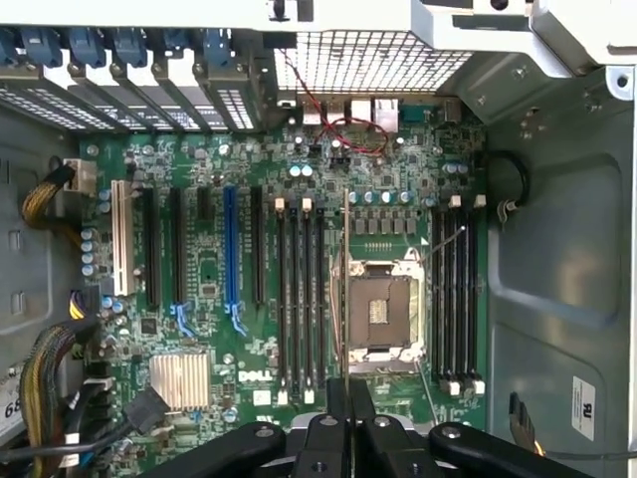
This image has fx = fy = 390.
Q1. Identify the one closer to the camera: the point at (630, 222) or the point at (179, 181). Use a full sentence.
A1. Weighing the point at (630, 222) against the point at (179, 181) for camera distance, the nearer is the point at (630, 222).

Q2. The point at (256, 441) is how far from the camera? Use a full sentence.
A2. Looking through the camera, the point at (256, 441) is about 8.8 centimeters away.

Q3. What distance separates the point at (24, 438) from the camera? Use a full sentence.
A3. Judging by eye, the point at (24, 438) is 24.9 centimeters from the camera.

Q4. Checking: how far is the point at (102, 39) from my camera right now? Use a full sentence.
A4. From the lens, the point at (102, 39) is about 18.6 centimeters away.

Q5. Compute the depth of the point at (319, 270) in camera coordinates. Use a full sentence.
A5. The distance between the lens and the point at (319, 270) is 31.5 centimeters.

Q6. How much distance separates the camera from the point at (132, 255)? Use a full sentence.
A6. The depth of the point at (132, 255) is 30.5 centimeters.

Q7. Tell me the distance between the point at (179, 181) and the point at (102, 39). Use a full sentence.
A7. The point at (179, 181) and the point at (102, 39) sit about 13.2 centimeters from each other.

